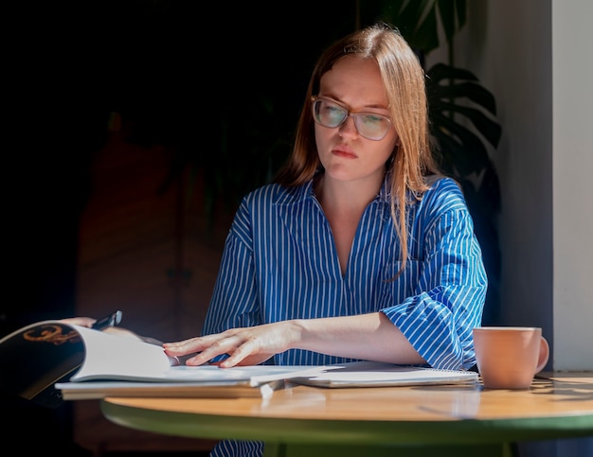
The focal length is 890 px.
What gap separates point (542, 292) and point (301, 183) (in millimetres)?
563

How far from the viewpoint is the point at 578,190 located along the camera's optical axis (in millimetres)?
1785

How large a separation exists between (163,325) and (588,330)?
2940 mm

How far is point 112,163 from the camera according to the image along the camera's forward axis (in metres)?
4.54

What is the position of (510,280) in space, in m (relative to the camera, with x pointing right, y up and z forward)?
(0.54, -0.13, 2.27)

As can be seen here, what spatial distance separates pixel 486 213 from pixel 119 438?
2.53 m

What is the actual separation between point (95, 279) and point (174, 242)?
1.42 ft

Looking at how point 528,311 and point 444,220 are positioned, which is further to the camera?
point 528,311

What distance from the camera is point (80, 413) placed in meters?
4.25

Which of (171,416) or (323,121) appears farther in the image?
(323,121)

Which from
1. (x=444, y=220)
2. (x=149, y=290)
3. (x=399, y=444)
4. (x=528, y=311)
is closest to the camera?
(x=399, y=444)

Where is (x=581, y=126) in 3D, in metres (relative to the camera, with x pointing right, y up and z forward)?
(0.57, 0.21, 1.79)

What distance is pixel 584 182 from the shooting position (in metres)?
1.78

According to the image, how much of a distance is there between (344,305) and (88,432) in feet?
9.32

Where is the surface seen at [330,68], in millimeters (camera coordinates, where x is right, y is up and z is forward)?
(69, 328, 1821)

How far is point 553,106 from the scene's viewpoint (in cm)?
180

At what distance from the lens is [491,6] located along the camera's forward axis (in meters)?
2.54

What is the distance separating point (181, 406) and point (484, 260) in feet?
4.94

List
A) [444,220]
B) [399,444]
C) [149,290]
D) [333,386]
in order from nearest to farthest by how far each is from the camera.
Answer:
1. [399,444]
2. [333,386]
3. [444,220]
4. [149,290]

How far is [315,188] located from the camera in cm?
190

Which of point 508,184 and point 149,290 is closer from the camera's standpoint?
point 508,184

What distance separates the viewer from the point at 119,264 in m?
4.45

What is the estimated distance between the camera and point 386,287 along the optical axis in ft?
5.61
